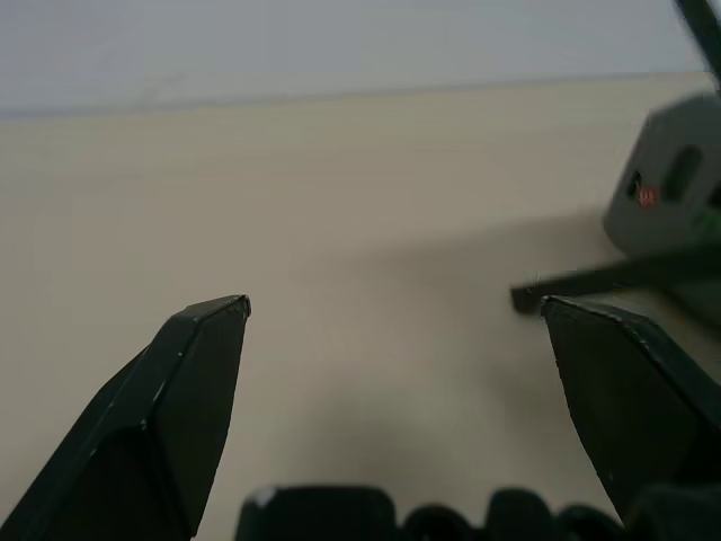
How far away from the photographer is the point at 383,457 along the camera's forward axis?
0.387 feet

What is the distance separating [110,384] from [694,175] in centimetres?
20.5

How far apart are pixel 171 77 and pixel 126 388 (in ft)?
1.31

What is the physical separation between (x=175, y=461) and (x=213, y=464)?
1.5 centimetres

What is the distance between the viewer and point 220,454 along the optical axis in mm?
80

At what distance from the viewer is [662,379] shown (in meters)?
0.07

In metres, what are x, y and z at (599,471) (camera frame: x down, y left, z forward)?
(0.035, -0.043, 0.078)

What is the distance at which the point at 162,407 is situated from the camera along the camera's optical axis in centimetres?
6.1

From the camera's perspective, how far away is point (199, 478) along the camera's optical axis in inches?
2.81

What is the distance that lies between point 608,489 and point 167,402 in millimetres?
74

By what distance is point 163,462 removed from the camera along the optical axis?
0.06 meters

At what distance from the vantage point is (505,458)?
117mm

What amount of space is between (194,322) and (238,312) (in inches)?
0.79

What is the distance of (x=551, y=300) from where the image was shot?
0.10 metres

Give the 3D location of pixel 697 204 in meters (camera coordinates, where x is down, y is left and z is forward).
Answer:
(-0.027, -0.131, 0.170)

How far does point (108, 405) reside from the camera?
0.06 metres

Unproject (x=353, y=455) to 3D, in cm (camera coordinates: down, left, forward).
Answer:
(4.7, 0.2, 11.5)

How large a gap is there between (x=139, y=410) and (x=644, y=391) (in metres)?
0.07

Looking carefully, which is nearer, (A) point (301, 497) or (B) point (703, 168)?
(A) point (301, 497)
